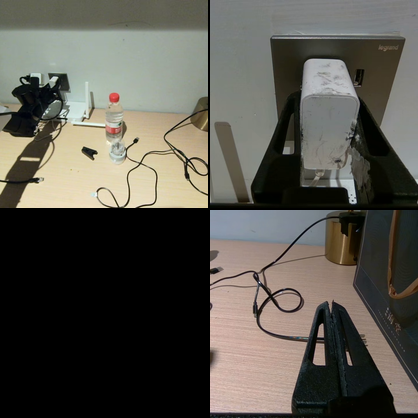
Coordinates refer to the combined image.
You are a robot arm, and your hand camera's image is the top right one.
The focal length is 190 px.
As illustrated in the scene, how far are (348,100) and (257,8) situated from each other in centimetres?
8.4

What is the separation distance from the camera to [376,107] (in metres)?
0.158

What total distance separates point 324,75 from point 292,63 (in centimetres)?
3.2

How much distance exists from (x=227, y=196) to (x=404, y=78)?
0.759 ft

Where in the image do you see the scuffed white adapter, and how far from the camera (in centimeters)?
(329,115), 10.1 centimeters

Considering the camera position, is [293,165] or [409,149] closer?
[293,165]

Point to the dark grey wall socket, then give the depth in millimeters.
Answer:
[382,66], 137 millimeters

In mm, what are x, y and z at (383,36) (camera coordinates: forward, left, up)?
(129, -47, 45)

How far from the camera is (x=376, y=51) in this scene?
131 mm

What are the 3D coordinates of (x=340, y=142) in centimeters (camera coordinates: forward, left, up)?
(11.2, -1.5, -2.3)

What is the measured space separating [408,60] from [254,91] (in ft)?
0.398

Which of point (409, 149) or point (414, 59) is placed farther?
point (409, 149)

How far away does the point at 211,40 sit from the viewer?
12.8cm

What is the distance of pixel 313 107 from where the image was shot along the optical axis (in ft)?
0.323

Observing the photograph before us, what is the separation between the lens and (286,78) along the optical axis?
0.451 feet

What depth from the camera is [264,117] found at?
16.3 cm

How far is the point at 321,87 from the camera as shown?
100mm

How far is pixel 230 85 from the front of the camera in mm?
146

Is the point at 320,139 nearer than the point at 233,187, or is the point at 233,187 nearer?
the point at 320,139
